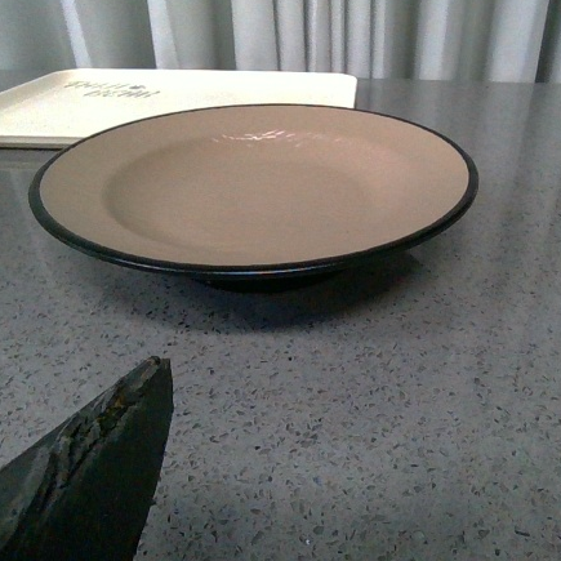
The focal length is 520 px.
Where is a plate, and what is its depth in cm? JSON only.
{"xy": [258, 179], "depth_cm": 32.4}
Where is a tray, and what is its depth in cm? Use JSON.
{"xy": [134, 103], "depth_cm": 55.1}
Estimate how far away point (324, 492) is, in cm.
15.8
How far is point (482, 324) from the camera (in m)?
0.23
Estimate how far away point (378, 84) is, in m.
0.65
